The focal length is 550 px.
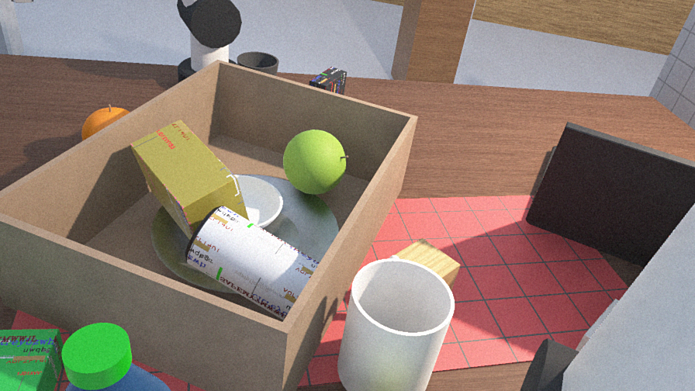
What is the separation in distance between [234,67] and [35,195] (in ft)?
1.10

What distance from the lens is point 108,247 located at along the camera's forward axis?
2.018 feet

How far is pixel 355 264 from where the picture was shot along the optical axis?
1.994 feet

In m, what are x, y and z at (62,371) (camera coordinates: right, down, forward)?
(-0.254, 0.157, 0.486)

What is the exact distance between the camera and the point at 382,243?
684 millimetres

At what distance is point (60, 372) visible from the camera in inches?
19.08

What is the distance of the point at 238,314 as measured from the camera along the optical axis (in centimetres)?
41.4

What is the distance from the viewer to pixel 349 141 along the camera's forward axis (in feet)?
2.52

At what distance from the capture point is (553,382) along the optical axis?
14.91 inches

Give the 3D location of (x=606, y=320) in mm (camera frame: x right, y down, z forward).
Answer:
(153, 73, 322)

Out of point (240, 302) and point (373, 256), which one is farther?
point (373, 256)

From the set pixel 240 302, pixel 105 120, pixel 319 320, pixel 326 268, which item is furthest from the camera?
pixel 105 120

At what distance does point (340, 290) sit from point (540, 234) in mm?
324

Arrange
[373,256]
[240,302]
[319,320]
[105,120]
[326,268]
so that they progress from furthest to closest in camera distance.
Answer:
[105,120], [373,256], [240,302], [319,320], [326,268]

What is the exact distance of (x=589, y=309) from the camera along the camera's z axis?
0.64 metres

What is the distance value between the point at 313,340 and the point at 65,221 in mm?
293

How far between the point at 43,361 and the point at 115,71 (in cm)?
65.2

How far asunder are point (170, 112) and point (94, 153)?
0.14m

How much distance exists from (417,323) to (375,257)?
0.14 meters

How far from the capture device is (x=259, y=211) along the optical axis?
690 mm

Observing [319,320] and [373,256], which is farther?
[373,256]

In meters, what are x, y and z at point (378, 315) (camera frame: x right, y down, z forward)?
(0.031, 0.120, 0.548)

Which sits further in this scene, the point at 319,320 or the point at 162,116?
the point at 162,116
